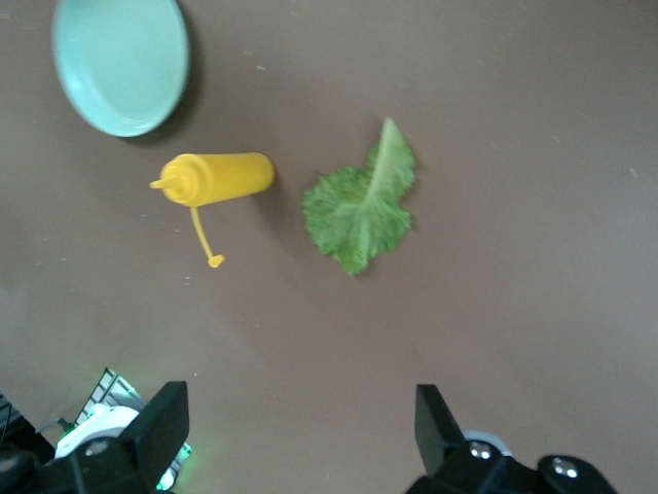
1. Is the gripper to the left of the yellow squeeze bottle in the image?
no
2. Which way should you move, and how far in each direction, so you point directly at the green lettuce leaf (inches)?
right 1.6 in / up 2.2 in
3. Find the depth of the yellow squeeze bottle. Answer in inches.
13.7 in
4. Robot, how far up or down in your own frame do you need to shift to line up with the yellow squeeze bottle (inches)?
up 3.8 in
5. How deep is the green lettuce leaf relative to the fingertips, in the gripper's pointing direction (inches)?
11.2 in
